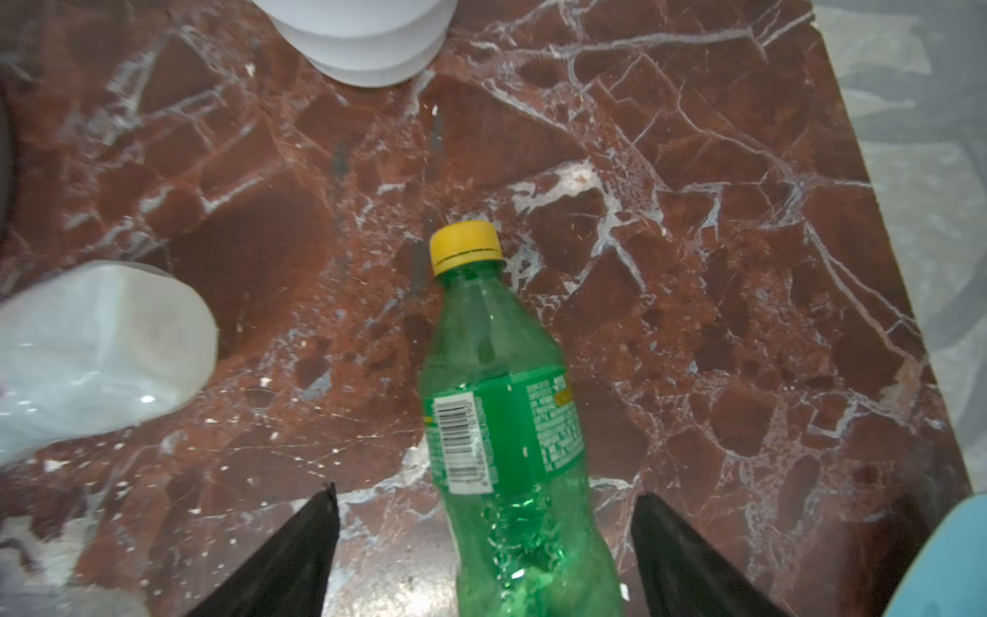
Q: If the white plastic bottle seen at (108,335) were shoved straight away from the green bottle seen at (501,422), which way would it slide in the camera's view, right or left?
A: left
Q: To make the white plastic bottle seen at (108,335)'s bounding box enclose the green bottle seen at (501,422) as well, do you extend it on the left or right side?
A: right
